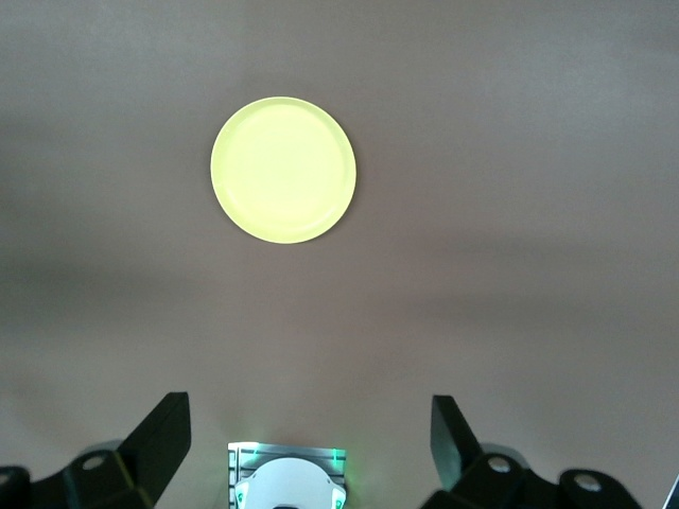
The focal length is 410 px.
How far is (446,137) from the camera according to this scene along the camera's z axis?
0.526 meters

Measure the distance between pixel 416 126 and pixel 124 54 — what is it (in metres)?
0.370

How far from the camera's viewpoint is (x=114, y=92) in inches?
20.04

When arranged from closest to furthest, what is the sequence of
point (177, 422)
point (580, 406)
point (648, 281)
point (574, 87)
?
point (177, 422)
point (574, 87)
point (648, 281)
point (580, 406)

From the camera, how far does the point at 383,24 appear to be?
19.13 inches

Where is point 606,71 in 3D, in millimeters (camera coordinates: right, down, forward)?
(326, -228, 502)

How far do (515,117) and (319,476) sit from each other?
61.3 cm

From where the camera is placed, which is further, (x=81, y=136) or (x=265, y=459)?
(x=265, y=459)

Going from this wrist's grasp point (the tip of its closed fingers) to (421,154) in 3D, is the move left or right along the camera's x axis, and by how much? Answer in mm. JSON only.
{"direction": "right", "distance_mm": 114}

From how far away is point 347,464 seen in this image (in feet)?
2.259

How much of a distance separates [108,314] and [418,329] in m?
0.459

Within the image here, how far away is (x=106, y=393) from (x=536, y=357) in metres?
0.673

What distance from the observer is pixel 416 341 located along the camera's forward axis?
616 mm

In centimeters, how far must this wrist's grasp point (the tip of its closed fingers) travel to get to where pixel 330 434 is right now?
55.6

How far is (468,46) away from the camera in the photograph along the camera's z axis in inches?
19.42

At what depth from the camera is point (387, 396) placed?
645 mm

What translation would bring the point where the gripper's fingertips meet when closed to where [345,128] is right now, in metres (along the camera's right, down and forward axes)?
(0.015, -0.222, 0.359)

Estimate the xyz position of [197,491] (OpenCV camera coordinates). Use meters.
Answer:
(-0.251, 0.409, 0.707)

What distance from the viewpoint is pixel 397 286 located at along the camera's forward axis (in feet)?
1.931

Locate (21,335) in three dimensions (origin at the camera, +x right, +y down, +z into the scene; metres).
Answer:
(-0.483, 0.120, 0.612)

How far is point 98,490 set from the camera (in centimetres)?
9.6

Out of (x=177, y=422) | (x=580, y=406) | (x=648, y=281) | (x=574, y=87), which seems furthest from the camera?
(x=580, y=406)

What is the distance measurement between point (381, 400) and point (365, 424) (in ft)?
0.174

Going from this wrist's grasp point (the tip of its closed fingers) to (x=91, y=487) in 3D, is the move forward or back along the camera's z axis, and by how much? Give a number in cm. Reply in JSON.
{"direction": "back", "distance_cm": 6.7}

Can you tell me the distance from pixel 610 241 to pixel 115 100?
0.685 m

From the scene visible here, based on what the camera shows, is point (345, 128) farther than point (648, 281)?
No

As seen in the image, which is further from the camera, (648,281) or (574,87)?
(648,281)
